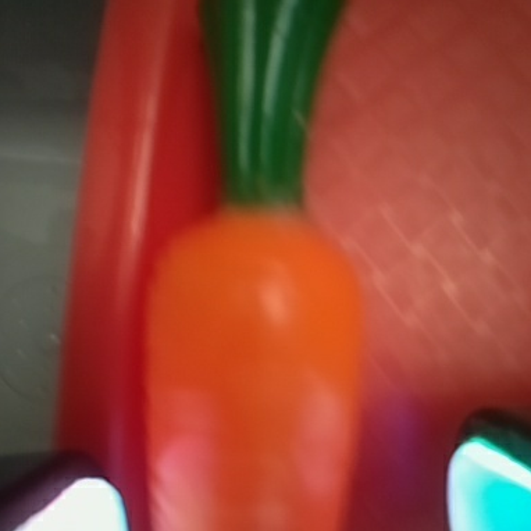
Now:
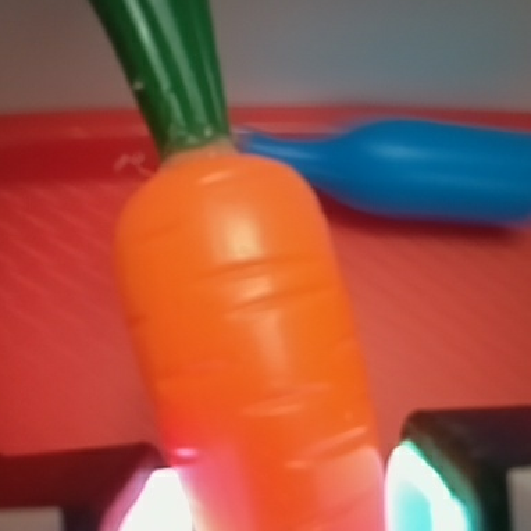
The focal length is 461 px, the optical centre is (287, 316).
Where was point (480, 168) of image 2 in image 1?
out of view
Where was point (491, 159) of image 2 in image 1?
out of view
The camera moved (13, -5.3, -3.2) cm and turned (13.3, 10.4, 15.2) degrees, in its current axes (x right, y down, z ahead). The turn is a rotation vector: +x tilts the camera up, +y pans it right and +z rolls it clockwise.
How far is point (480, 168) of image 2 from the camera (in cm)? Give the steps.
In image 1: out of view, so can't triangulate
Depth by eye ≈ 15.1 cm
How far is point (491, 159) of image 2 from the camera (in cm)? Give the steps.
In image 1: out of view, so can't triangulate
Depth by eye ≈ 15.2 cm
